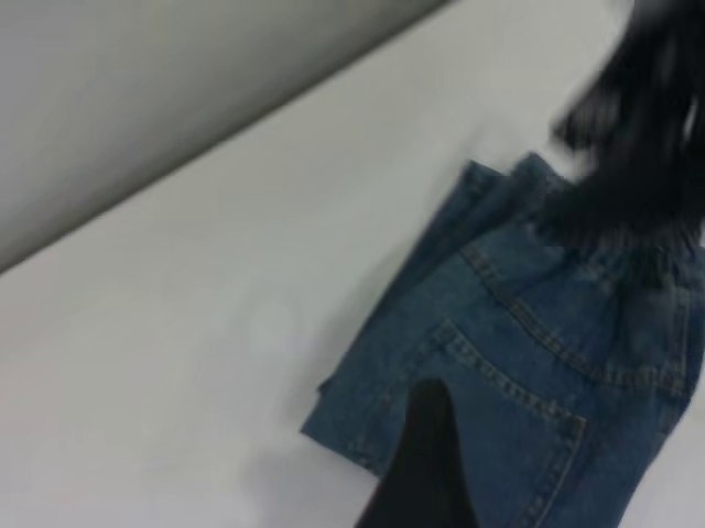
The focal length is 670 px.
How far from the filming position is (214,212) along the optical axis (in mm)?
518

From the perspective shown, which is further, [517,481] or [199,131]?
[199,131]

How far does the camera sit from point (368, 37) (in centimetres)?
62.3

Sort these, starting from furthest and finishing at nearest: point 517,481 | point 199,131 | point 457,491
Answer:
point 199,131 > point 517,481 > point 457,491

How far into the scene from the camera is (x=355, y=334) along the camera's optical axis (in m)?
0.480

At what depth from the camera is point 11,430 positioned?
0.444 metres

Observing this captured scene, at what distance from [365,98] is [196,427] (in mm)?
296

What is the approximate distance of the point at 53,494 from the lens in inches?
16.89

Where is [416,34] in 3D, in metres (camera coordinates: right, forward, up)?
(0.049, 0.591, 0.207)

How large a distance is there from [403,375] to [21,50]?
309 mm

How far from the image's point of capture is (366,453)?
1.401 ft

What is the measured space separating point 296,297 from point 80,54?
214 millimetres

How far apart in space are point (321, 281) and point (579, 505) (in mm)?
227

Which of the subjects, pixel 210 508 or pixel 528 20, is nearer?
pixel 210 508

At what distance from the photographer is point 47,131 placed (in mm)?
476

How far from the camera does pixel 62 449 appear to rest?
441 mm

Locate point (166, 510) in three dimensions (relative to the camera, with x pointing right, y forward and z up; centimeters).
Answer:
(-12.2, 42.9, -15.1)

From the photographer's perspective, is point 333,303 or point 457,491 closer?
point 457,491

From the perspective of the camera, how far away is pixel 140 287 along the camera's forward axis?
491 millimetres

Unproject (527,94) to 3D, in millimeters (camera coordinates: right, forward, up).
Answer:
(139, 565, 149)

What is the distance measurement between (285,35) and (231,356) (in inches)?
10.44

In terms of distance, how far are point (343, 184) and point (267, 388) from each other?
0.172 metres

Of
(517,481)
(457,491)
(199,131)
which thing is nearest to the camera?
(457,491)
